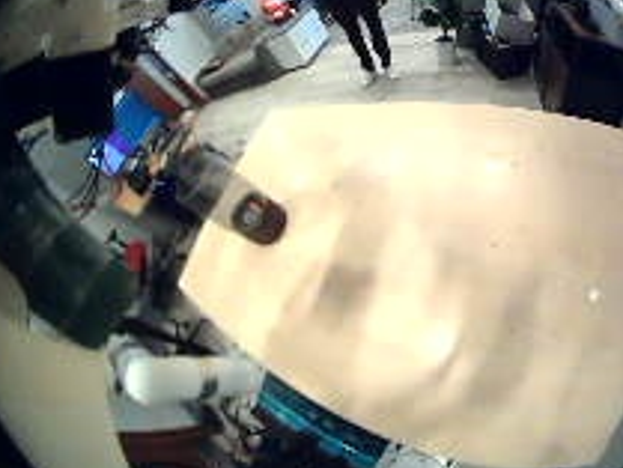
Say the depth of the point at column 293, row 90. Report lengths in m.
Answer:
2.230 m
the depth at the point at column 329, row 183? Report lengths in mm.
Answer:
553 mm
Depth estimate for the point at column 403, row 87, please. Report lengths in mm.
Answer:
1474 mm
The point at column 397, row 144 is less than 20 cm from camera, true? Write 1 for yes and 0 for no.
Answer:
0
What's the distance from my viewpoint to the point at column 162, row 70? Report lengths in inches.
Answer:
109.5 in
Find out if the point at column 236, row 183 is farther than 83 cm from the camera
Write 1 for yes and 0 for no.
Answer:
0
